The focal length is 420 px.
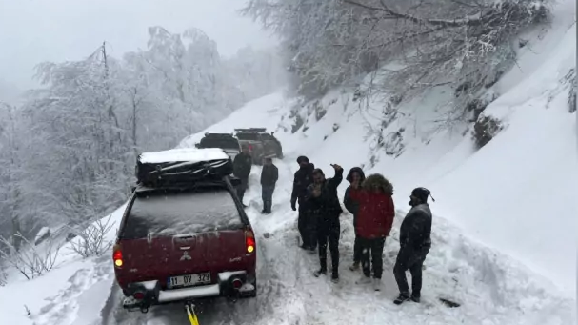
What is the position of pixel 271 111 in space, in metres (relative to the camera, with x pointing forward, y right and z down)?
(37.78, -1.58, -4.53)

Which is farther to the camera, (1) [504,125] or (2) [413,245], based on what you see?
(1) [504,125]

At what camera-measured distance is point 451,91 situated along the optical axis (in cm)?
1172

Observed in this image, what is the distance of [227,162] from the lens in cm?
565

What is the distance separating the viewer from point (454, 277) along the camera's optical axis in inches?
211

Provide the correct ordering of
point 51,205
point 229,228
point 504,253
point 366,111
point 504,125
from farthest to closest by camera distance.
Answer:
point 51,205 → point 366,111 → point 504,125 → point 504,253 → point 229,228

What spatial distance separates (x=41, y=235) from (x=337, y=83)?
13837 mm

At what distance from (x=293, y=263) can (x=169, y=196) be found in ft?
7.29

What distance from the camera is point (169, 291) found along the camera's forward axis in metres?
4.20

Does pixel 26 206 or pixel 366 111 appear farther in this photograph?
pixel 26 206

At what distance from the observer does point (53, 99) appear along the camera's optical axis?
1908 cm

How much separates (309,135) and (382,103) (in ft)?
23.7

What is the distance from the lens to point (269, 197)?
9655mm

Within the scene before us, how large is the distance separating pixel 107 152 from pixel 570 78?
18.4 m

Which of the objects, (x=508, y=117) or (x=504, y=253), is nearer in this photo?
(x=504, y=253)

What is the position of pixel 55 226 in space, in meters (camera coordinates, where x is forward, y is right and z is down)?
(19.00, -11.01, 3.01)

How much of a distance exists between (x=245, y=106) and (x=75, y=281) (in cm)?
4215

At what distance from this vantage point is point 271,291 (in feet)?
16.9

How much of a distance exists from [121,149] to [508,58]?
1652cm

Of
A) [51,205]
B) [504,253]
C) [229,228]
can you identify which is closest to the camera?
[229,228]

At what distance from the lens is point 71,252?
329 inches

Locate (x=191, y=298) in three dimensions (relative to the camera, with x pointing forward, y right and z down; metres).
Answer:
(4.22, -1.01, 1.41)

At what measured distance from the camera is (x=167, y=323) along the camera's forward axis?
4.38 metres
